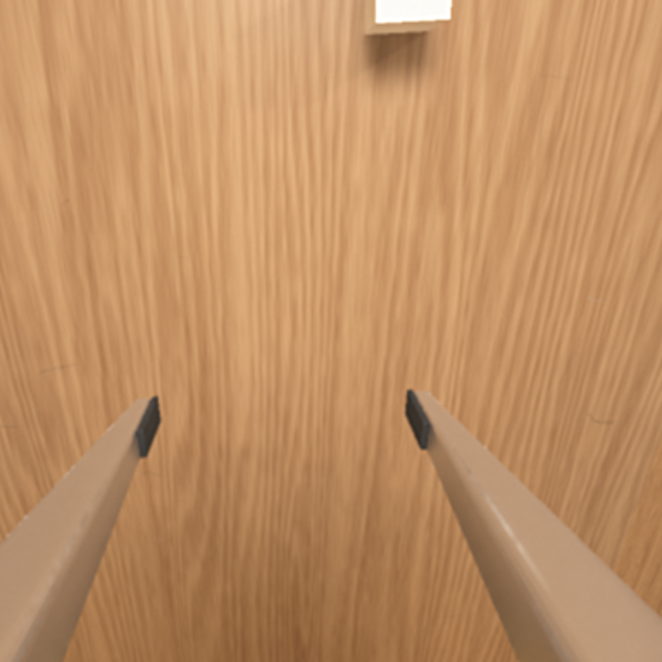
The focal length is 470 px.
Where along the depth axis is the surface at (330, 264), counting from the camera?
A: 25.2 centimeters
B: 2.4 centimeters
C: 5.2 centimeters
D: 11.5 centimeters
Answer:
A
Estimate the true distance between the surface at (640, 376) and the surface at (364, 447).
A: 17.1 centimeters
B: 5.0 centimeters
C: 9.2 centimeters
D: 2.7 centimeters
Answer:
A
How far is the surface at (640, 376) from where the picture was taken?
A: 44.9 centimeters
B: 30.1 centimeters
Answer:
B
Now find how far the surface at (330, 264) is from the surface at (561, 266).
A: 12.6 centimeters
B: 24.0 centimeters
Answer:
A
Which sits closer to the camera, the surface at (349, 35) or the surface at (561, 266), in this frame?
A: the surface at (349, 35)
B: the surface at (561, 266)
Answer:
A
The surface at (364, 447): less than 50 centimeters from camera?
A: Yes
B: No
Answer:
A
